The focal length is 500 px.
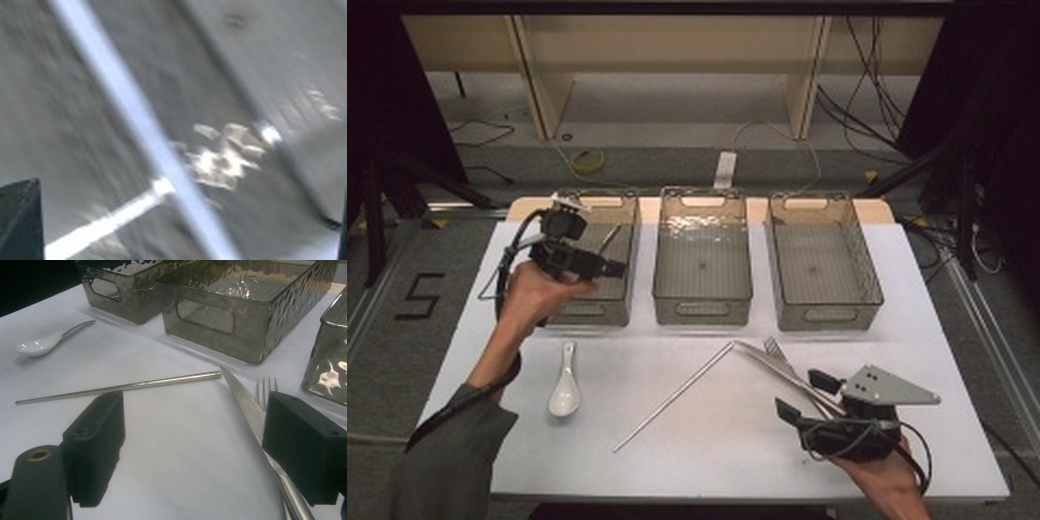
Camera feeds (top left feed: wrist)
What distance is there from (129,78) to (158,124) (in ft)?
0.099

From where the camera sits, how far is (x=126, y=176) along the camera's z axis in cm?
24.0

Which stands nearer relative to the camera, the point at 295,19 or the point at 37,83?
the point at 37,83

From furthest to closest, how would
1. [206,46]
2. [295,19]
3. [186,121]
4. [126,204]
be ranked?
[295,19] → [206,46] → [186,121] → [126,204]

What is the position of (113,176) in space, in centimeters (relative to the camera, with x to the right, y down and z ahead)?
(-3.0, 2.3, 23.8)

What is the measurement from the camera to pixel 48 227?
0.220 meters

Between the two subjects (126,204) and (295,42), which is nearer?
(126,204)

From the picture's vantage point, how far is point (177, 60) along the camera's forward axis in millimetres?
277

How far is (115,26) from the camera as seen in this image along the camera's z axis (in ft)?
0.909

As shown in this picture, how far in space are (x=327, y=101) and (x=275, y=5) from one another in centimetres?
6.9

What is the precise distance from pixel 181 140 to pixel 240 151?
3.2 cm

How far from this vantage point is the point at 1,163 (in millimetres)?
229

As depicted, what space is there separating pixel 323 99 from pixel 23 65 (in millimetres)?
166

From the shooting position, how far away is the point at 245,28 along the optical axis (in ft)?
0.982

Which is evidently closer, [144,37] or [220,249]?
[220,249]

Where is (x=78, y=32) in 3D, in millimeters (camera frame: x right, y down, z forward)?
(-52, -52, 272)

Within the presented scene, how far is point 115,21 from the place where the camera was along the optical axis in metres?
0.279

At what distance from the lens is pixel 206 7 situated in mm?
299

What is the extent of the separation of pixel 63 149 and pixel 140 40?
0.257ft

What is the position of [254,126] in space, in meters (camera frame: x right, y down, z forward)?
(0.043, -0.001, 0.270)

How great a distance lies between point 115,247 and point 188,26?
13.6cm

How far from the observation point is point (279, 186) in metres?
0.256

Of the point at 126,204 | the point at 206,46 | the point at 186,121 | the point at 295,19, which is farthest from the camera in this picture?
the point at 295,19
